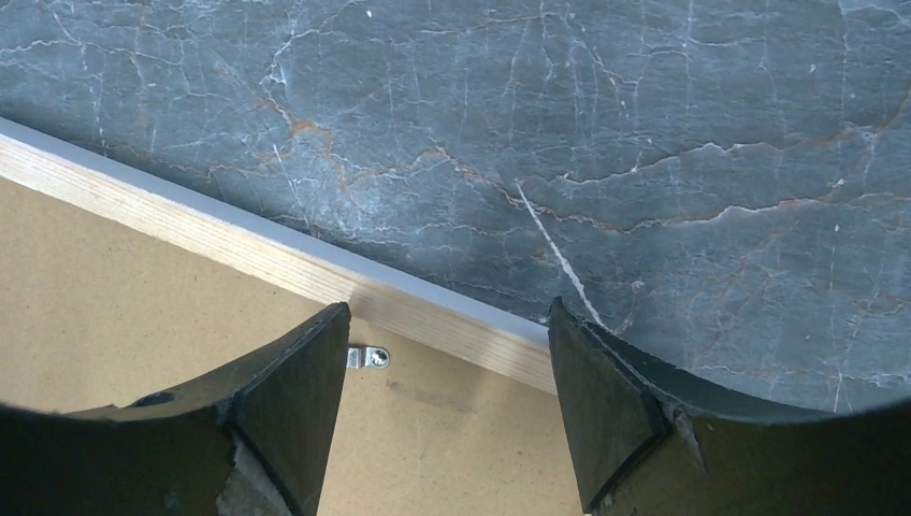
Operator: Could you estimate how far the metal clip is from the fingertips of the gripper?
Robot: 0.039 metres
